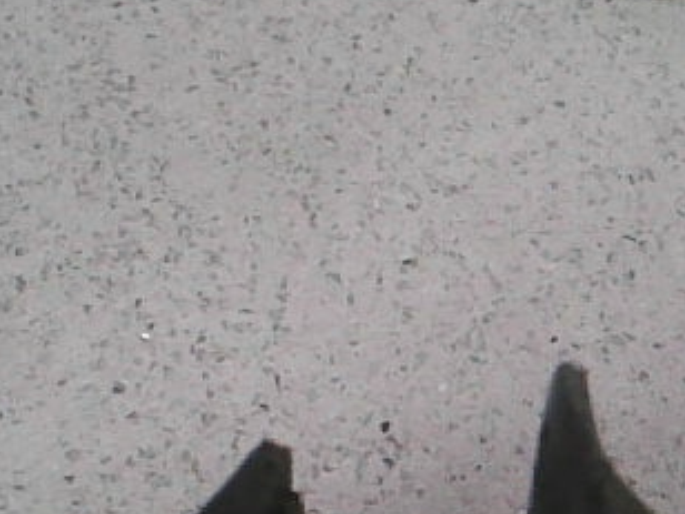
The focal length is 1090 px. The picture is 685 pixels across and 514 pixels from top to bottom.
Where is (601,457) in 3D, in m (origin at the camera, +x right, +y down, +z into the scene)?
(0.027, 0.021, 0.111)

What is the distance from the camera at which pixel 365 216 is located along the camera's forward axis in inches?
10.52

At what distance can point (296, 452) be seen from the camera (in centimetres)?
24.0

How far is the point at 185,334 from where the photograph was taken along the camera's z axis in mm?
254

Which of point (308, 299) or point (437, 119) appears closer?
point (308, 299)

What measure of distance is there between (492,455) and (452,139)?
83mm

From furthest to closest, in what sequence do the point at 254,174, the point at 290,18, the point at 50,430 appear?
the point at 290,18 → the point at 254,174 → the point at 50,430

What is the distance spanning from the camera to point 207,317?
0.840 ft

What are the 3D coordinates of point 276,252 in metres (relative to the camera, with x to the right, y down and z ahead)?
(-0.016, -0.001, 0.263)

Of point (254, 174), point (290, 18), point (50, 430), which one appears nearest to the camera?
point (50, 430)

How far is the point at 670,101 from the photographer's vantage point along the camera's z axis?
0.920ft

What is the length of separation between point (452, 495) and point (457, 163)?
0.278ft

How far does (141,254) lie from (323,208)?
0.045 metres

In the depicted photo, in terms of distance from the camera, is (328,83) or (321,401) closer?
(321,401)

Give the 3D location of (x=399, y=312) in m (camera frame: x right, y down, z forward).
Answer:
(0.013, 0.013, 0.255)

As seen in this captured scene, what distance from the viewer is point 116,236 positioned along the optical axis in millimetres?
266

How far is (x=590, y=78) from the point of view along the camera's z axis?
284mm

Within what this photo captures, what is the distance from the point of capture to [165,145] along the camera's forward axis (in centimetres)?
27.8

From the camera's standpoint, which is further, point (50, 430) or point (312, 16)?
point (312, 16)

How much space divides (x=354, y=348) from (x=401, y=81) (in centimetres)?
7.6

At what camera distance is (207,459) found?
241mm

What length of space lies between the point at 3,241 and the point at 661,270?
0.514 ft
